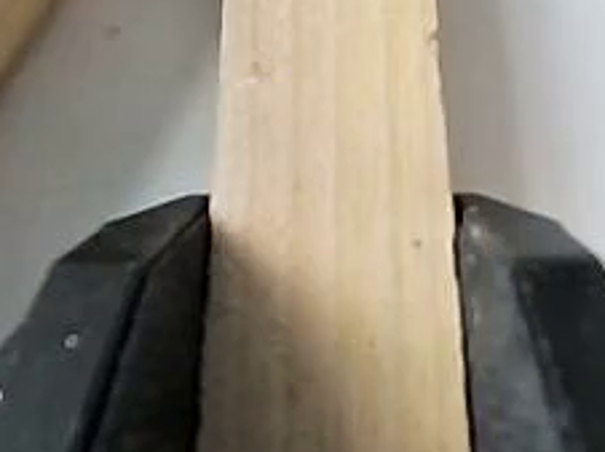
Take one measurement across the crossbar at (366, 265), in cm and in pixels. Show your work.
Physical span ≈ 2.6 cm
Edges: (213, 282), (452, 257)
Apparent span = sqrt((452 - 213)^2 + (282 - 257)^2) = 240 px
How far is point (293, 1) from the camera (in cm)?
10.9
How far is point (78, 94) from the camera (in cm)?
11.9
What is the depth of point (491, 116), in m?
0.125
